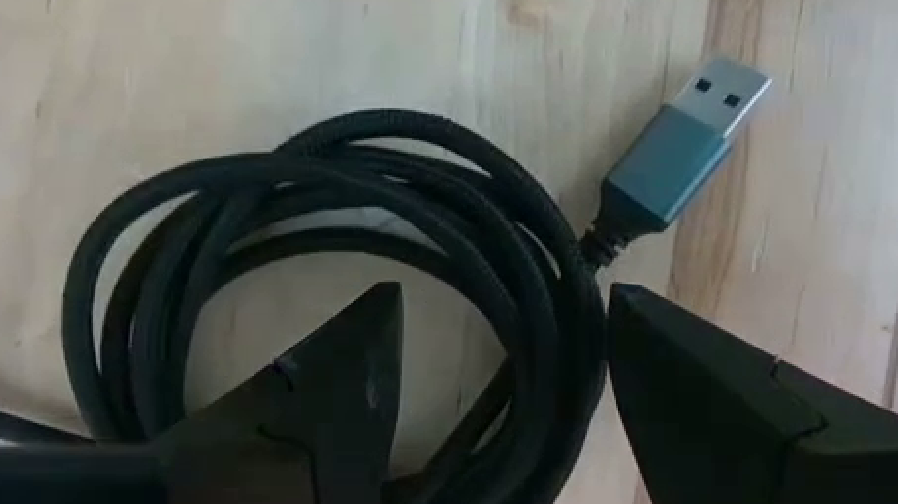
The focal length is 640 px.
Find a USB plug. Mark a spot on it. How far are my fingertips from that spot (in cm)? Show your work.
Where the fingertips would meet: pixel (518, 316), depth ≈ 10.9 cm
USB plug: pixel (652, 182), depth ≈ 11.1 cm
Forward = object depth - fingertip depth = 11.1 - 10.9 = 0.2 cm
Right of the fingertips ≈ 2.3 cm
Down from the fingertips ≈ -2.3 cm
Distance = sqrt(forward^2 + right^2 + down^2) = sqrt(0.2^2 + 2.3^2 + (-2.3)^2) = 3.3 cm
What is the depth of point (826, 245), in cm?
11.9
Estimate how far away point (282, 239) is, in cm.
11.7
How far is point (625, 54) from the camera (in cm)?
11.8
